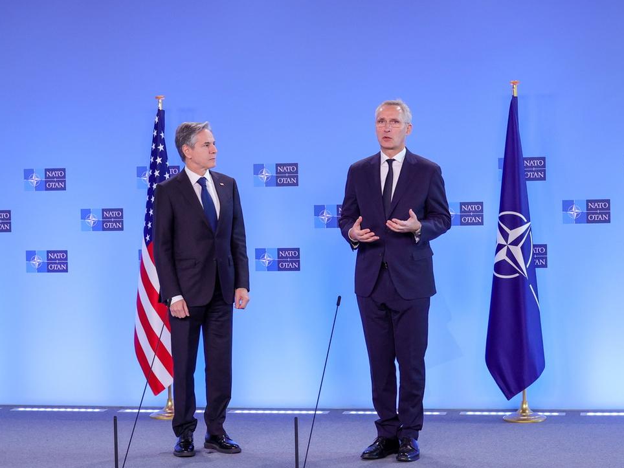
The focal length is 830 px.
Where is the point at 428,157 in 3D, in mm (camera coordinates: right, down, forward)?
(742, -485, 5243)

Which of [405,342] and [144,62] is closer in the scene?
[405,342]

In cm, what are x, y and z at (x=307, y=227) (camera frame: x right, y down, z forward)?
(-3, -4, 541)

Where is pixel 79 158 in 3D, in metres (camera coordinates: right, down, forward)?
(-1.59, -0.52, 5.67)

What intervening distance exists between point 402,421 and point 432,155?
187cm

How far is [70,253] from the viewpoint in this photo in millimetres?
5684

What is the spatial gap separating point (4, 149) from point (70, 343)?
141cm

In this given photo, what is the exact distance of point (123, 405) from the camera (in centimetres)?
565

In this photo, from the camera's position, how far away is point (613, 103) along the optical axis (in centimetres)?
507

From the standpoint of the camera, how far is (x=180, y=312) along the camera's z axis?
423 cm

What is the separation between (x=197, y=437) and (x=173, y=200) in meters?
1.38

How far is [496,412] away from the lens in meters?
5.15

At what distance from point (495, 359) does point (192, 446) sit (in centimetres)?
185

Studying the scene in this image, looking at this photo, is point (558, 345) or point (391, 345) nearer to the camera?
point (391, 345)

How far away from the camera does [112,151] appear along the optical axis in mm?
5630

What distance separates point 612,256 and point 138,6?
3500mm

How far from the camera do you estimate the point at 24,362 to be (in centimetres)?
577

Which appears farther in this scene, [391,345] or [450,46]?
[450,46]

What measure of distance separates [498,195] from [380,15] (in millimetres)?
1380

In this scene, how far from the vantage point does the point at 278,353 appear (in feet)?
18.0

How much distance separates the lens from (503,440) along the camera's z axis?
4422mm
